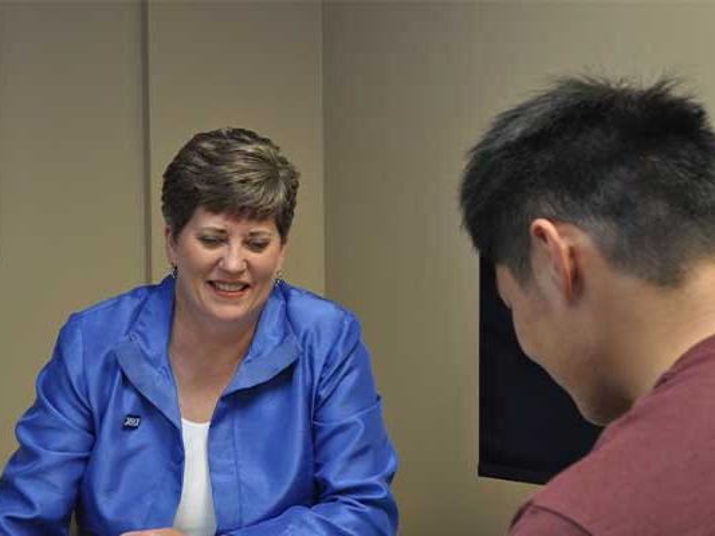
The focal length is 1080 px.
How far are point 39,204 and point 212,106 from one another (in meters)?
0.57

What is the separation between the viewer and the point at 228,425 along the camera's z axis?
6.46 feet

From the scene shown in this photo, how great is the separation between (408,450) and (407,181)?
2.39ft

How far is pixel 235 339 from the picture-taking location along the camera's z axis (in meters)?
2.07

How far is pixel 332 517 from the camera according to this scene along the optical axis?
1876 millimetres

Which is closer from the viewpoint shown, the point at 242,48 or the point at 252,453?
the point at 252,453

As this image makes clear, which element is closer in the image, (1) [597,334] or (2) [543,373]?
(1) [597,334]

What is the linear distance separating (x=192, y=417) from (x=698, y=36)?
3.79ft

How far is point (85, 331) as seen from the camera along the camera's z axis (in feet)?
6.68

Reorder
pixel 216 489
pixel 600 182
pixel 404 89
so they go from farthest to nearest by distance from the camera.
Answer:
pixel 404 89, pixel 216 489, pixel 600 182

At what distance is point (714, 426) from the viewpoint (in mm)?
754

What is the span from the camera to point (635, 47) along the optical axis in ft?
6.84

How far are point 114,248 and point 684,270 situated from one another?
2.48 m

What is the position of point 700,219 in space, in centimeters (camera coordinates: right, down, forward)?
(29, -4, 90)

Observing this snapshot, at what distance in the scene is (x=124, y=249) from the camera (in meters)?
3.17

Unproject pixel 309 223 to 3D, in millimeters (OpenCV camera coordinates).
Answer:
(-148, -138, 3313)

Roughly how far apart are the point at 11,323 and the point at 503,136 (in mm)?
2362

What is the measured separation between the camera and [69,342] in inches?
79.8

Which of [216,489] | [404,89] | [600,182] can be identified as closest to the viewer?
[600,182]

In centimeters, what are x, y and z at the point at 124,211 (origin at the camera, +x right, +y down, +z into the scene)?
(-68, -17, 316)

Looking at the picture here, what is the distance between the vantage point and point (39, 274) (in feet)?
10.1

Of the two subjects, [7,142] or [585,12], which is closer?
[585,12]

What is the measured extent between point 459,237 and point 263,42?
40.2 inches
